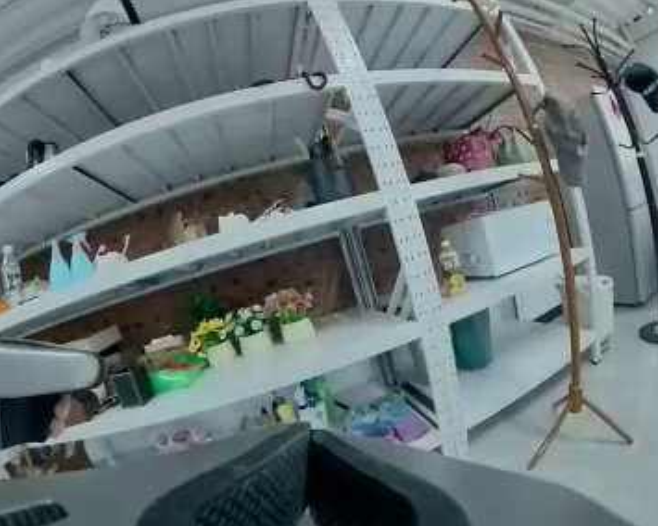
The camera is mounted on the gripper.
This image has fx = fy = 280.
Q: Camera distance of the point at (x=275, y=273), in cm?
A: About 141.5 centimetres.
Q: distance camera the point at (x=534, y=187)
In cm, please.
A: The point at (x=534, y=187) sits about 180.0 centimetres away.
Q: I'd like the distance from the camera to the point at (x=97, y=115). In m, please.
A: It's 1.023 metres away.
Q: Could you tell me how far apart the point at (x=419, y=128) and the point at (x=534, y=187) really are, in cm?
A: roughly 105.6 centimetres
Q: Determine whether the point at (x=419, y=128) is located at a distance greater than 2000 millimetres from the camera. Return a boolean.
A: false
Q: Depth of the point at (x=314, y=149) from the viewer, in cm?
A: Close to 88.7 centimetres.
